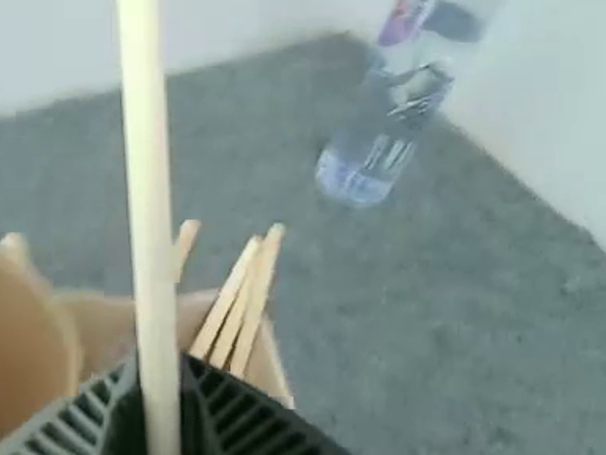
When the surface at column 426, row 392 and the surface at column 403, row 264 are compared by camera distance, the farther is the surface at column 403, row 264.
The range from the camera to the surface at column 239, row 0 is 617mm.
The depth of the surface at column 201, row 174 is 529mm.
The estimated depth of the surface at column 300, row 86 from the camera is 654mm.
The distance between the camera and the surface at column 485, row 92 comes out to 671mm.
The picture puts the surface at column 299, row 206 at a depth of 541mm.
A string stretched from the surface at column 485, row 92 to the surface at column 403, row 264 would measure 222mm.
